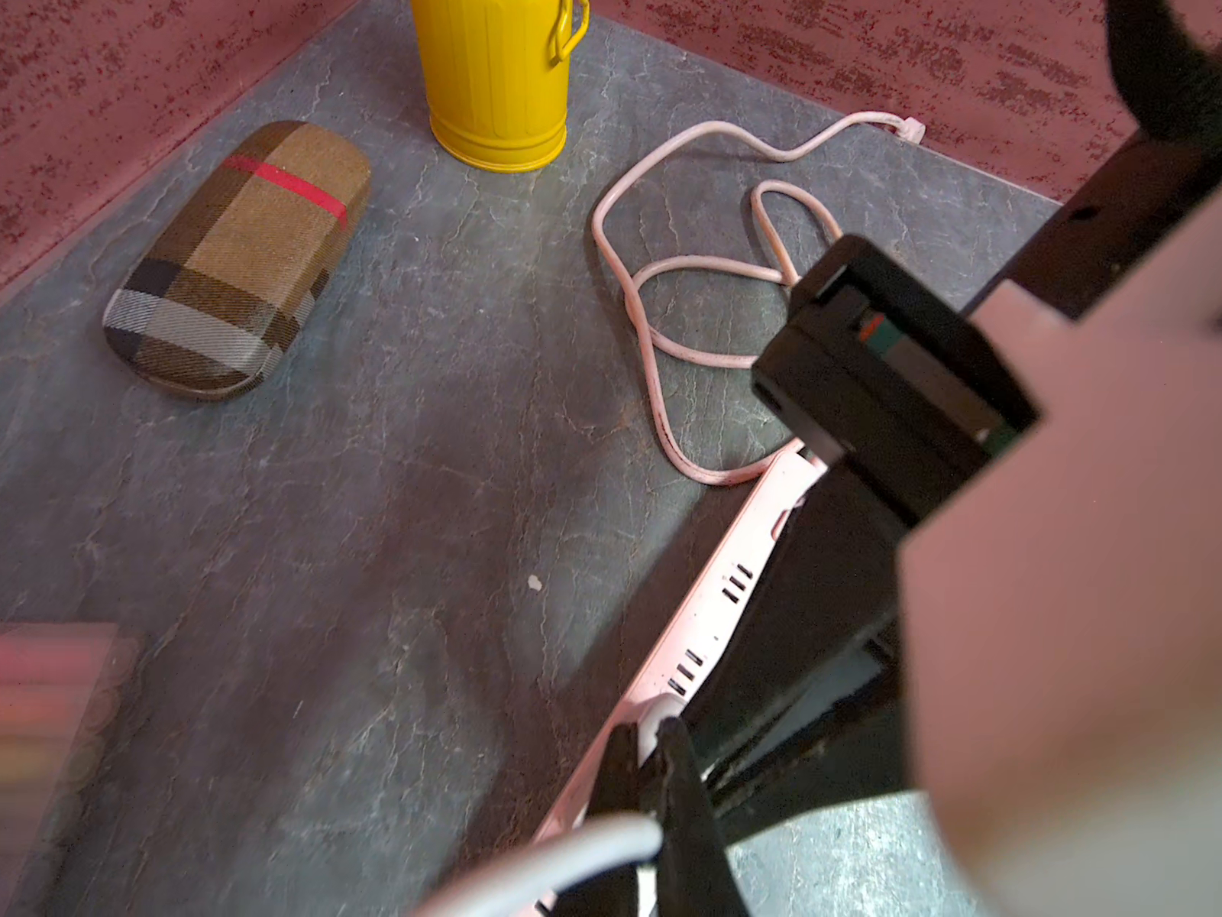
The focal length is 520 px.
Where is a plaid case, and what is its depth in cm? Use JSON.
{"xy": [205, 316], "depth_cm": 22.6}
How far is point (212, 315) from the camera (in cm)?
22.7
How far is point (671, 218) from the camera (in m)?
0.358
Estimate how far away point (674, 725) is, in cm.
9.1
